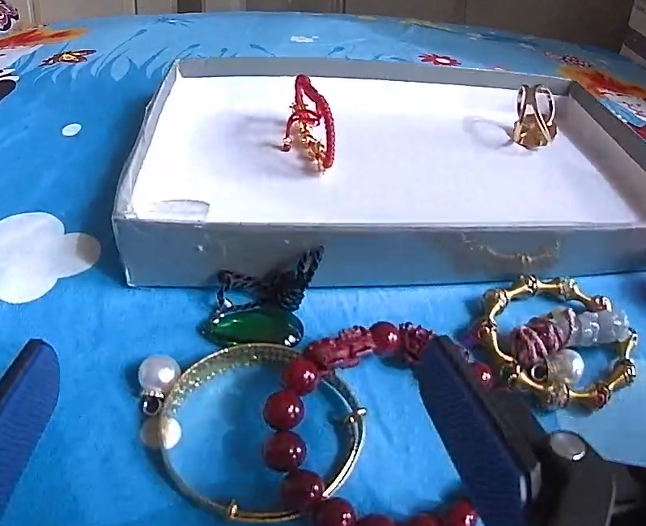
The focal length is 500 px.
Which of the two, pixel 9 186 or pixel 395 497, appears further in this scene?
pixel 9 186

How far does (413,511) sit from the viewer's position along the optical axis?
0.13 metres

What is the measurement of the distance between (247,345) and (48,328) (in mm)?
76

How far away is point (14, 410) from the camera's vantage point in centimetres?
8.1

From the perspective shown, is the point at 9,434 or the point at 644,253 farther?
the point at 644,253

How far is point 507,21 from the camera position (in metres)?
0.80

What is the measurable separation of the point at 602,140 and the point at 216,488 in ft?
1.04

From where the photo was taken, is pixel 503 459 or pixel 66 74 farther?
pixel 66 74

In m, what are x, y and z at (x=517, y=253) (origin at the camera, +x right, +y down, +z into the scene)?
(0.080, -0.003, 0.195)

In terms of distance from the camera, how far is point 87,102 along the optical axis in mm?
306

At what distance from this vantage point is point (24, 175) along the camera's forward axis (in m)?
0.24

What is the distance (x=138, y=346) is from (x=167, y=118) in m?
0.14

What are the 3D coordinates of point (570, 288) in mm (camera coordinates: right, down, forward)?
(107, 13, 197)

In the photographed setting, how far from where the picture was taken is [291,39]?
43.0cm

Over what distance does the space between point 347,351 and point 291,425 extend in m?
0.03

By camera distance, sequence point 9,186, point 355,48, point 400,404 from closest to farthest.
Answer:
point 400,404 < point 9,186 < point 355,48

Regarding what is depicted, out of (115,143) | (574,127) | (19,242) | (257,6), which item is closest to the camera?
(19,242)

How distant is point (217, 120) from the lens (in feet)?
0.91

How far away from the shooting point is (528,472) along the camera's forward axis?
0.07m

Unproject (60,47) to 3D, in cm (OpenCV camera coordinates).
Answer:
(-23.4, -19.4, 37.7)

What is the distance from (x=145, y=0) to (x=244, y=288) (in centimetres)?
81.7

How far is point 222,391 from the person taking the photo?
0.517 feet

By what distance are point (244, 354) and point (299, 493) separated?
0.183ft
